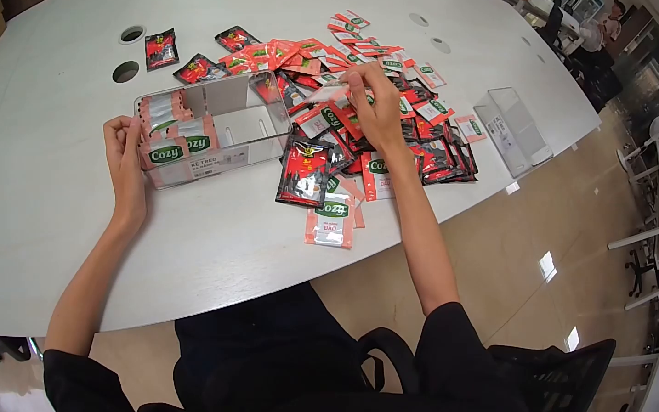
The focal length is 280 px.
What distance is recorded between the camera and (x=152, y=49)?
40.3 centimetres

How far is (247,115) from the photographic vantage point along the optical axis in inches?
16.55

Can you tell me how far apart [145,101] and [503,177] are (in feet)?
2.216

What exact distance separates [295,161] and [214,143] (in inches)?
4.67

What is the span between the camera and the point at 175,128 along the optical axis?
0.307 metres

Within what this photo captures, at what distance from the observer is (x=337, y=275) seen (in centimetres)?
109.8

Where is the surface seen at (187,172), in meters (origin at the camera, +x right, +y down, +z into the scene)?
(-0.185, -0.038, 0.335)

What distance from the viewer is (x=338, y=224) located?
0.391m

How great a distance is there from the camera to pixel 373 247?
40.4 cm

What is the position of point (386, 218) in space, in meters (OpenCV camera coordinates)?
(0.086, 0.019, 0.425)

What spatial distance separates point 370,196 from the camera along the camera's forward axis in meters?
0.434

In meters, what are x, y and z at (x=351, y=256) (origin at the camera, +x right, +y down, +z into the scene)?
(0.030, 0.071, 0.391)

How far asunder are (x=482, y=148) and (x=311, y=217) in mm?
410

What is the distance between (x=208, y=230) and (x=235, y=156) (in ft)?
0.343

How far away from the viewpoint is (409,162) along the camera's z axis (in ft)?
1.293

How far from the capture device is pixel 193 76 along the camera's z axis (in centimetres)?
40.3
